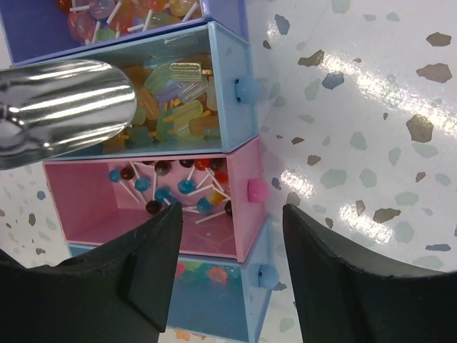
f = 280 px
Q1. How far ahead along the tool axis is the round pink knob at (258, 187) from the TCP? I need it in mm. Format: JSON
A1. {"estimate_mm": 46}

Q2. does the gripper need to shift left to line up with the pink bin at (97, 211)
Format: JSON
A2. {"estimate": true}

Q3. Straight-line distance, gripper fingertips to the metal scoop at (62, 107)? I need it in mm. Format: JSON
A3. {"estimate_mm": 116}

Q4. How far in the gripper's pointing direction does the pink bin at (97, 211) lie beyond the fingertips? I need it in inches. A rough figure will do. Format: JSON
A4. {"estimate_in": 3}

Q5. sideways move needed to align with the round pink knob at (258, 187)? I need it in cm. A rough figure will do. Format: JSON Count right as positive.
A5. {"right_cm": 2}

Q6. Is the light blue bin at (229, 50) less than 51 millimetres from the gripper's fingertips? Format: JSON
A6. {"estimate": false}

